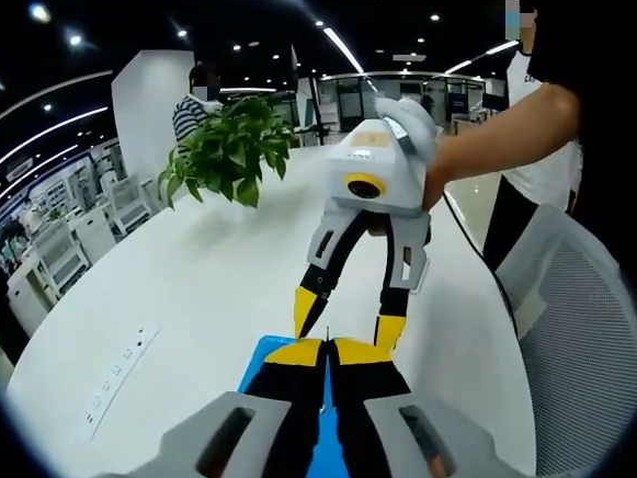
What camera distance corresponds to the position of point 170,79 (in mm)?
2182

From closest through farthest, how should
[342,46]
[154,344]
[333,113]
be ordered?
[154,344] → [342,46] → [333,113]

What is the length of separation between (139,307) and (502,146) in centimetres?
66.1

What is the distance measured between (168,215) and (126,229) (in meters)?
1.673

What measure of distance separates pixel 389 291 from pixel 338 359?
0.093 metres

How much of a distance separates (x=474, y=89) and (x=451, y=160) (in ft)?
21.416

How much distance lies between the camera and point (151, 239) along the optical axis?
0.656 m

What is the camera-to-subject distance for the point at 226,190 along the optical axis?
0.518 meters

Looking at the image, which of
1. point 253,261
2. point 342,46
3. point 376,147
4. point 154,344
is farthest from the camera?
point 342,46

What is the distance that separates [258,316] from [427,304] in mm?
260

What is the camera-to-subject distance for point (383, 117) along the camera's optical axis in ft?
0.490

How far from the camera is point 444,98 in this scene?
4.399 metres

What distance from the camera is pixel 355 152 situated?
0.137 meters

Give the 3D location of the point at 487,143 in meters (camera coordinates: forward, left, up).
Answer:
(0.182, -0.179, 0.102)

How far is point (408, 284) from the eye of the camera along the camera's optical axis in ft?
0.552

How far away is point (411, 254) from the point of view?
0.564 feet

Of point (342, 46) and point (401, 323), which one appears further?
point (342, 46)

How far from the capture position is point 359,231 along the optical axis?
20.4 centimetres

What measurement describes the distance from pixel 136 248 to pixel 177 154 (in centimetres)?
36.8

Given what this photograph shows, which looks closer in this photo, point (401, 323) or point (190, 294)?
point (401, 323)

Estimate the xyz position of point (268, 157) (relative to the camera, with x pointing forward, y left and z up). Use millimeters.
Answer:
(543, 127, 203)

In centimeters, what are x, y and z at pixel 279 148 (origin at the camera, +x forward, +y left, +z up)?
(54.1, 9.9, 22.5)

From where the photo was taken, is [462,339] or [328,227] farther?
[462,339]
